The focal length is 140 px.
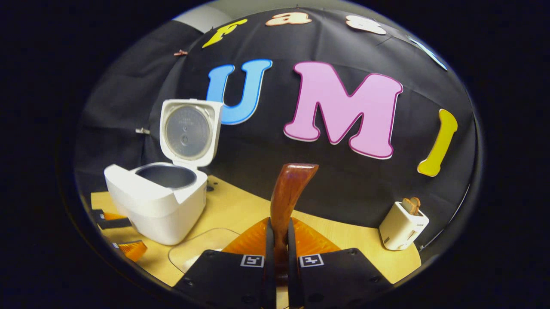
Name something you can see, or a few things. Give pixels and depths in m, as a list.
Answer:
- wooden spoon (287, 201): 0.102 m

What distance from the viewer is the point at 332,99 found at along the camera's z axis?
1.162ft

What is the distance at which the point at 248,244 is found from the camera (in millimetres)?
82

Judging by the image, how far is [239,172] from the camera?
0.58 meters

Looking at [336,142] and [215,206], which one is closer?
[336,142]

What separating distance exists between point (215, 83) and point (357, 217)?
85.7 centimetres

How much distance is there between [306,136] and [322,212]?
1.122 ft

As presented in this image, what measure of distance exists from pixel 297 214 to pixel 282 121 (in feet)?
1.35

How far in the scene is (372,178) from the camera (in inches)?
14.84

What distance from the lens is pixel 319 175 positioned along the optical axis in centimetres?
44.8

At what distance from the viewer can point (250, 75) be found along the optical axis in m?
0.41

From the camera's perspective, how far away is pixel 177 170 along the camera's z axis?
14.20 inches

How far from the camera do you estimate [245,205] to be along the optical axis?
0.52m

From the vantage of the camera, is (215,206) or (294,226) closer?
(294,226)

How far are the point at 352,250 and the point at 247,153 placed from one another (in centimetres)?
50.1

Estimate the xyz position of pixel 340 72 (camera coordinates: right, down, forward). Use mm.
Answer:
(199, -309, 318)

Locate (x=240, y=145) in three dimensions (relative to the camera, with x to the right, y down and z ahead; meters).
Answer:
(-0.146, -0.059, 0.524)

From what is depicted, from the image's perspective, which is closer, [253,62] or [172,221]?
[172,221]
